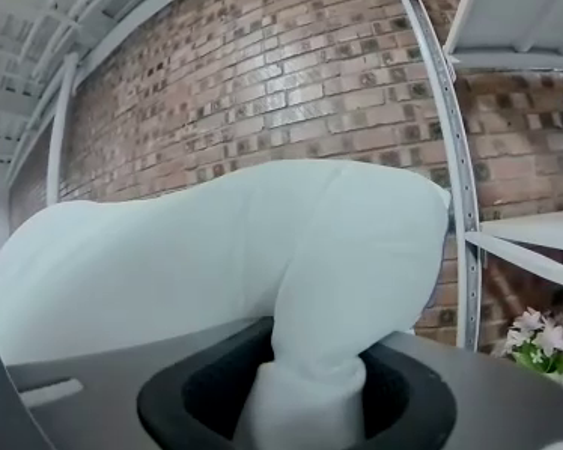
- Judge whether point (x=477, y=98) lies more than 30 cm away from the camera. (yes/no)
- Yes.
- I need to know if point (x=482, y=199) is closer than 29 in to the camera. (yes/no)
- Yes.
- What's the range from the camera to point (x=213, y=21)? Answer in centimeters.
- The camera is 76.5 cm from point (x=213, y=21).
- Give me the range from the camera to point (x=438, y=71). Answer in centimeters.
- I'd say 38.6 cm.
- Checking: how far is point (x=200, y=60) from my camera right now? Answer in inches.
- Depth: 31.1 in.
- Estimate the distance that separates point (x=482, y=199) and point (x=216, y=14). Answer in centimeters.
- It comes to 122.8 cm.
